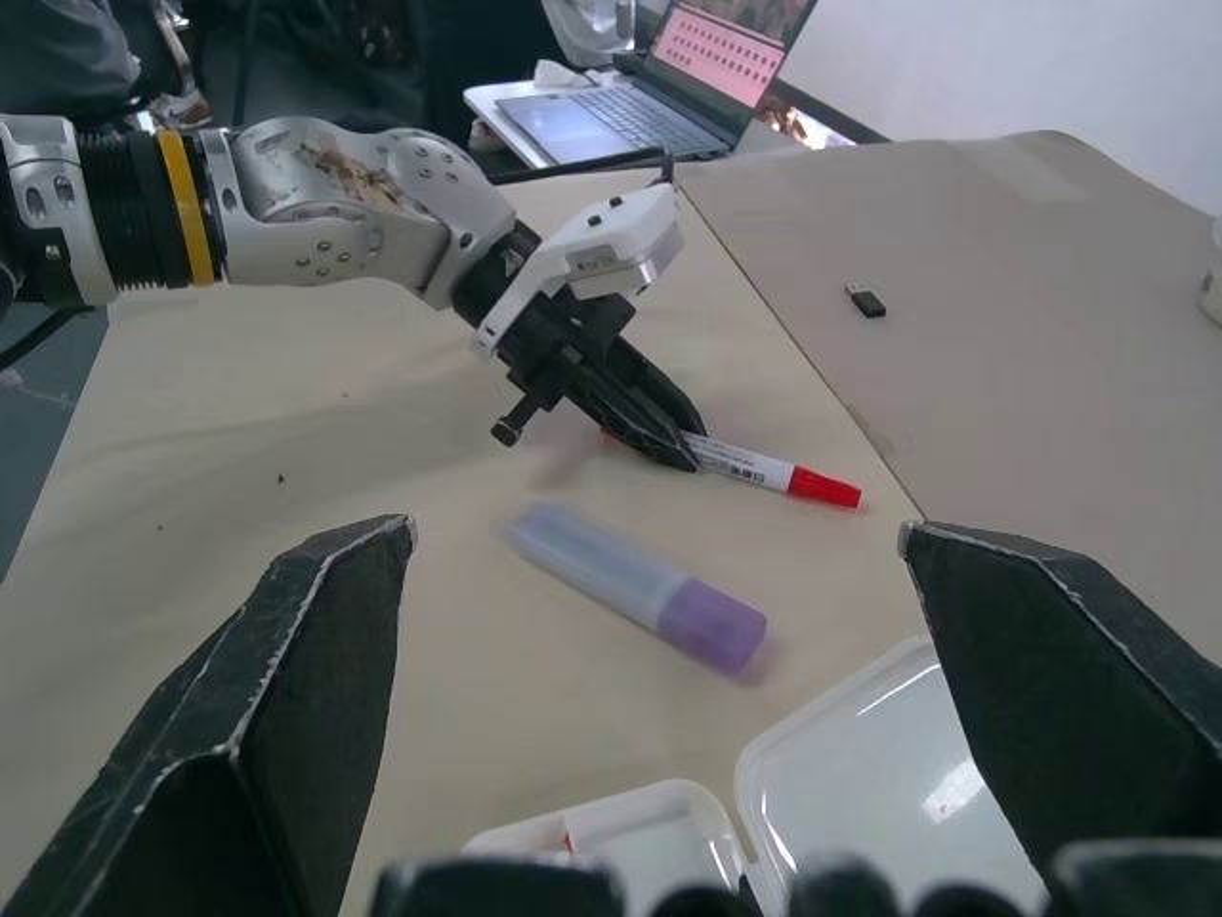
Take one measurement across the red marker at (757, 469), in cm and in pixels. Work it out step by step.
Actual span: about 8.1 cm
Opposite edges: (691, 449), (859, 500)
Span in the image = sqrt((859 - 691)^2 + (500 - 449)^2) = 176 px
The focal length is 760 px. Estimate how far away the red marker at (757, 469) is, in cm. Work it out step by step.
Depth = focal length * actual span / span in the image = 760 * 8.1 / 176 = 35.0 cm
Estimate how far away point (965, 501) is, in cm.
35.4
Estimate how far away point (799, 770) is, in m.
0.252
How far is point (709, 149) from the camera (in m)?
1.011
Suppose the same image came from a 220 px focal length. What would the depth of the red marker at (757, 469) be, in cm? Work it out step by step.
Depth = focal length * actual span / span in the image = 220 * 8.1 / 176 = 10.1 cm
